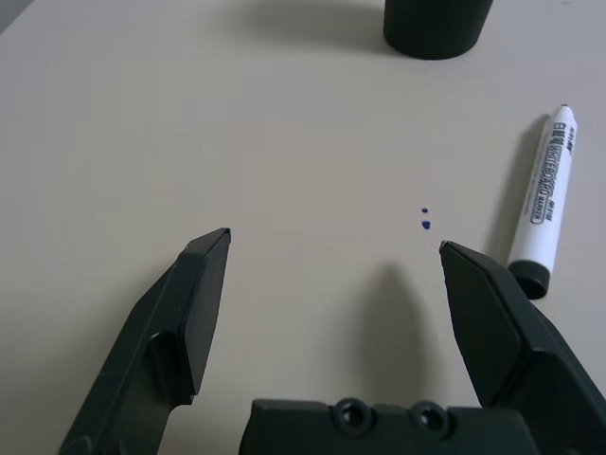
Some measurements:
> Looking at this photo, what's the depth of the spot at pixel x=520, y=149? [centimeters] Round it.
19 centimeters
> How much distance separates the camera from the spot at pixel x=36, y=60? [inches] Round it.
11 inches
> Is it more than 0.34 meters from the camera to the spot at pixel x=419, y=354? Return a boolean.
false
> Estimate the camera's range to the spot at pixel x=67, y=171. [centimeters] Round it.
21 centimeters
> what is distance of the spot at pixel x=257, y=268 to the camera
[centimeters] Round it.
16 centimeters
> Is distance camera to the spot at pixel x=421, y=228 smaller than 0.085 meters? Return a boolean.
false
